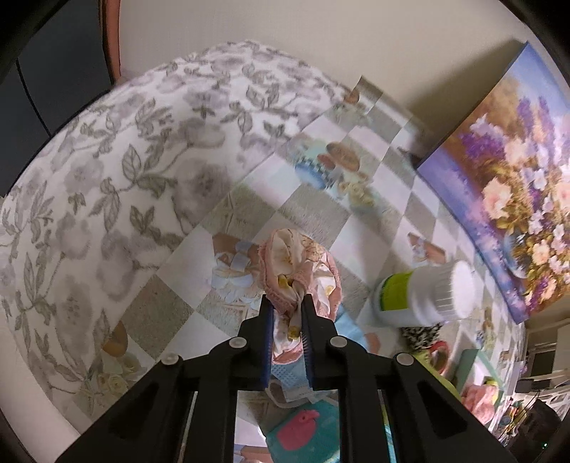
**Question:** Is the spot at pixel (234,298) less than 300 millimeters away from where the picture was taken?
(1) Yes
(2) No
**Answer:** 1

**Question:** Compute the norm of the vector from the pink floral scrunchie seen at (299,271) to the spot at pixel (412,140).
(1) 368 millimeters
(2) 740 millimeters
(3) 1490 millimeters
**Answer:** 1

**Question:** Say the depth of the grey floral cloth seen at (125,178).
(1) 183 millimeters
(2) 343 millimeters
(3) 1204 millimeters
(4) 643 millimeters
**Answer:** 1

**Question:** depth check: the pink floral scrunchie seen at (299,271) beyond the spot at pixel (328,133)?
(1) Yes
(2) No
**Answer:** 2

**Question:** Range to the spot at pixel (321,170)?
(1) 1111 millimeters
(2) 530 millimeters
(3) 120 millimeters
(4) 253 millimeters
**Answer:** 4

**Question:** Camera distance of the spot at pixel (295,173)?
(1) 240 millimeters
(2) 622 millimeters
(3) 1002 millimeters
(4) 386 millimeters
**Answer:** 1

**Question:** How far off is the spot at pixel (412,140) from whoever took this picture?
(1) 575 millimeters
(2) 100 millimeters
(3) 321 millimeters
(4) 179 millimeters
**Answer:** 3

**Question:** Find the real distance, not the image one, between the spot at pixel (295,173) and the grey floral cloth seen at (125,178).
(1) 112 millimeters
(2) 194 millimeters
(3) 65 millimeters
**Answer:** 2

